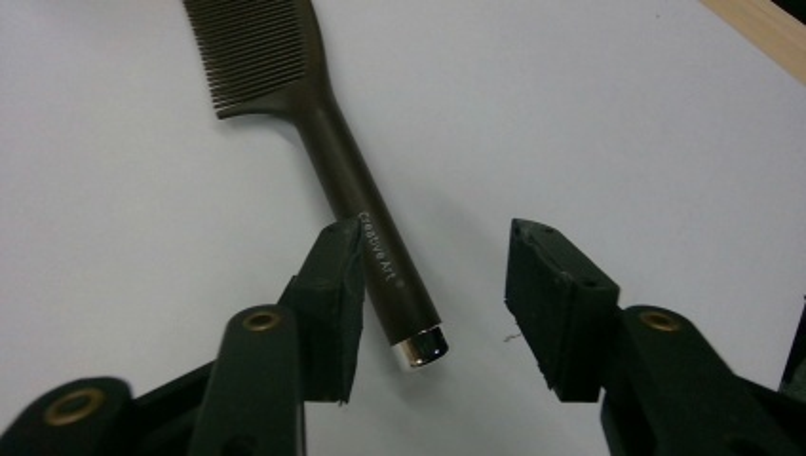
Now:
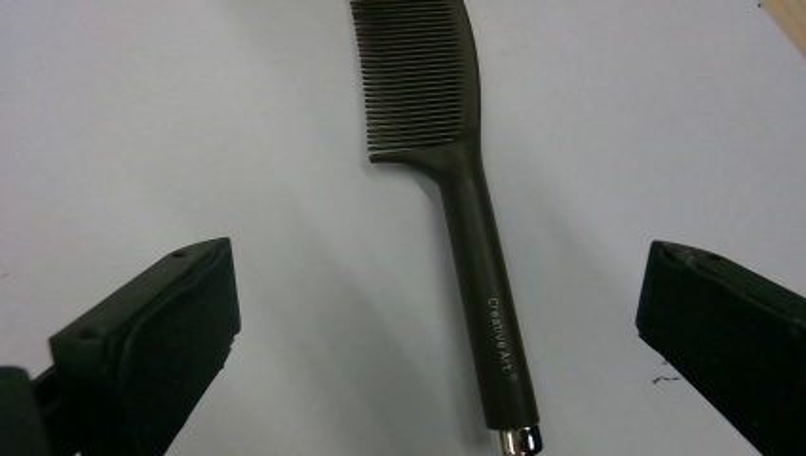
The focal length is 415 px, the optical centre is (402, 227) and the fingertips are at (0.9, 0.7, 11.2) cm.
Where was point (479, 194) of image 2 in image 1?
[332, 120]
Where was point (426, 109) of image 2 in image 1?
[267, 58]
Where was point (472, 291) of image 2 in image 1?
[342, 207]
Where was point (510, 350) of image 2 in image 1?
[391, 258]
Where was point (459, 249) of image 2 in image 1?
[324, 178]
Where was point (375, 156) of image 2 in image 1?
[223, 112]
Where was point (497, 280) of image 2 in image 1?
[364, 194]
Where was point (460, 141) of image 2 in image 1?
[305, 77]
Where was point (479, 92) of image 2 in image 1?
[320, 33]
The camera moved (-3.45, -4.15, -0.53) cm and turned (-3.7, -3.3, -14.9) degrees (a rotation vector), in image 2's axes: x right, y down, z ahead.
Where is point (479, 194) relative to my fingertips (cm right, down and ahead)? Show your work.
In image 1: (332, 120)
Lens distortion: small
Without the rotation = (332, 120) rotated by (3.7, 3.3, 14.9) degrees = (389, 80)
Disparity in y = 80 - 194 = -114 px
Pixels from centre = 80 - 227 = -147 px
Depth = (focal length * move down - pixels from centre * move ahead) / disparity = (415 * (-4.15) - (-147) * (-0.53)) / (-114) = (-1722.25 - 77.91) / (-114) = -1800.16 / (-114) = 15.8 cm
Right of the camera = (x - centre x) * depth / focal length = (479 - 402) * 15.8 / 415 = 2.9 cm
Down from the camera = (y - centre y) * depth / focal length = (194 - 227) * 15.8 / 415 = -1.3 cm
From the fingertips = (right, down, depth) - fingertips = (2.9, -1.3, 15.8) - (0.9, 0.7, 11.2) = (2.0, -2.0, 4.6) cm
Between the fingers? no
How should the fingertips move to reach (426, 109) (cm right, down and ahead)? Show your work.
In image 1: (267, 58)
Lens distortion: small
Without the rotation = (267, 58) rotated by (3.7, 3.3, 14.9) degrees = (341, 2)
Disparity in y = 2 - 109 = -107 px
Pixels from centre = 2 - 227 = -225 px
Depth = (focal length * move down - pixels from centre * move ahead) / disparity = (415 * (-4.15) - (-225) * (-0.53)) / (-107) = (-1722.25 - 119.25) / (-107) = -1841.5 / (-107) = 17.2 cm
Right of the camera = (x - centre x) * depth / focal length = (426 - 402) * 17.2 / 415 = 1.0 cm
Down from the camera = (y - centre y) * depth / focal length = (109 - 227) * 17.2 / 415 = -4.9 cm
From the fingertips = (right, down, depth) - fingertips = (1.0, -4.9, 17.2) - (0.9, 0.7, 11.2) = (0.1, -5.6, 6.0) cm
Between the fingers? no
